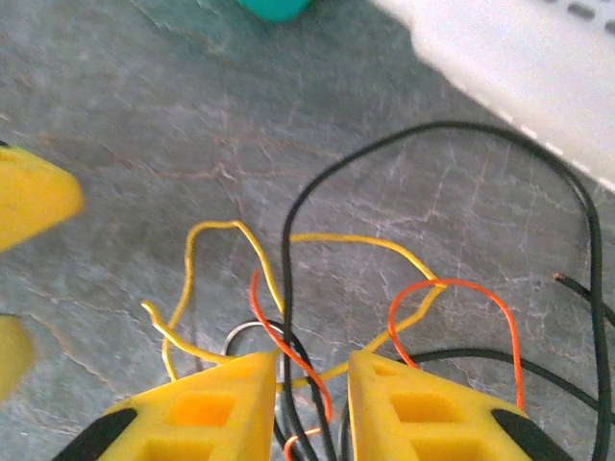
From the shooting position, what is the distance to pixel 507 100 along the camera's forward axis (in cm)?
6.0

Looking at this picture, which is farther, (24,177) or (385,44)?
(385,44)

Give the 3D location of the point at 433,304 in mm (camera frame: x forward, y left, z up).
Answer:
(156, -51, -32)

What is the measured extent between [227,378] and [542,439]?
0.055m

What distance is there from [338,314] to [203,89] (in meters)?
0.137

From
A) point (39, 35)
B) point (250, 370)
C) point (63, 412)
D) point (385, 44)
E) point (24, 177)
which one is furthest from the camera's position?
point (39, 35)

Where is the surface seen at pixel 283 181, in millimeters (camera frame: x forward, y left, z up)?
(181, 13, 22)

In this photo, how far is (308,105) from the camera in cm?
18.3

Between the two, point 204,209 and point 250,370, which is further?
point 204,209

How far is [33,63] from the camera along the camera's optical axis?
0.239 m

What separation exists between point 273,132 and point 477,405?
0.152m

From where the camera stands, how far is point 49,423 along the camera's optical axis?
20.1 cm

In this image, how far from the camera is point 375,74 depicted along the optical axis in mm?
175

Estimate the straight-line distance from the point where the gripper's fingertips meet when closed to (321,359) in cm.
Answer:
7.6

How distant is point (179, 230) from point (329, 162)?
85mm

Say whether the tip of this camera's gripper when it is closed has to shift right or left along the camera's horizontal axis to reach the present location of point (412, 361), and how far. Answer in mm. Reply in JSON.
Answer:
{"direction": "right", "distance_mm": 40}

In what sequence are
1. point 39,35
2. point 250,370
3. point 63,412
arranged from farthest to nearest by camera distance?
point 39,35
point 63,412
point 250,370

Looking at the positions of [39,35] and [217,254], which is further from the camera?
[39,35]

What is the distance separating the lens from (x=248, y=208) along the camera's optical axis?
185 mm

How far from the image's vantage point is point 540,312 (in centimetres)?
14.5

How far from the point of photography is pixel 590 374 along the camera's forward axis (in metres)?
0.139

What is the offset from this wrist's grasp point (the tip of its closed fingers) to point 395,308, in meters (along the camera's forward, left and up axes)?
(0.066, -0.035, 0.001)

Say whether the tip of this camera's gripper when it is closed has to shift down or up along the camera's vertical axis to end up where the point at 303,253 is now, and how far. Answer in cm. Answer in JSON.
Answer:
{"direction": "up", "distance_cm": 2.3}

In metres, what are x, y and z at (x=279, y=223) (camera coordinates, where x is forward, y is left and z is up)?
(0.179, 0.015, 0.002)

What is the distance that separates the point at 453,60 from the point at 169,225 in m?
0.167

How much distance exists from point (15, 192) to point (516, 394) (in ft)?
0.694

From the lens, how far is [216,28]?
8.00 inches
